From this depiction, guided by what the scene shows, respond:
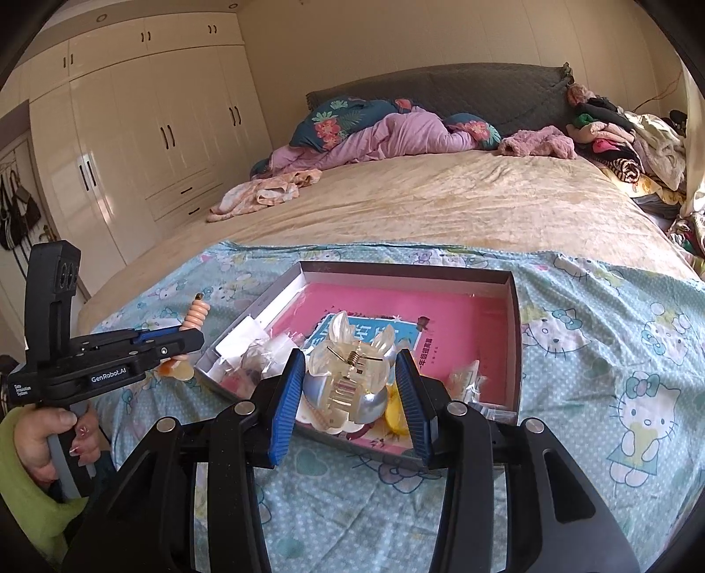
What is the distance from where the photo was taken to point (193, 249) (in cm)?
78.1

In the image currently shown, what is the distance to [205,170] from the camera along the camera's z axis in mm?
2043

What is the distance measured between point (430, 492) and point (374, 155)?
1.506m

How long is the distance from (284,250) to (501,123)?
5.688ft

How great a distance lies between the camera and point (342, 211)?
68.4 centimetres

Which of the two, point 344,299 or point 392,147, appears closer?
point 344,299

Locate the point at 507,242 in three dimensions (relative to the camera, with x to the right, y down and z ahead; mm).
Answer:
(267, -80, 399)

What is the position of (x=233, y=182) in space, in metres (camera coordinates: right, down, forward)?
(-1.154, -1.064, 2.355)

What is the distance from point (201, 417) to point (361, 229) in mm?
453

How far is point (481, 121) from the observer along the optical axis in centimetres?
110.6

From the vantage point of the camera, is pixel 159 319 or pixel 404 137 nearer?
pixel 159 319

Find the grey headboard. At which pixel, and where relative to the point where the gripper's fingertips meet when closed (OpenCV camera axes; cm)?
(463,88), offset (77.9, -142.1, 123.1)

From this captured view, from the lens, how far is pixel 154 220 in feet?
5.664

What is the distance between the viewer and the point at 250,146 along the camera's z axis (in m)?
2.432

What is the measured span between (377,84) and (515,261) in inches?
79.50

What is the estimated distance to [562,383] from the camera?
17.8 cm

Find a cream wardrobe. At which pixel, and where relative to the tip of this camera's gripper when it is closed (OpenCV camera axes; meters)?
(146, 146), offset (-1.637, -1.187, 1.340)

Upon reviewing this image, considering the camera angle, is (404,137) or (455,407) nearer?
(455,407)

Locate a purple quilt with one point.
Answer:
(388, 137)

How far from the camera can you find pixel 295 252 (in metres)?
0.526
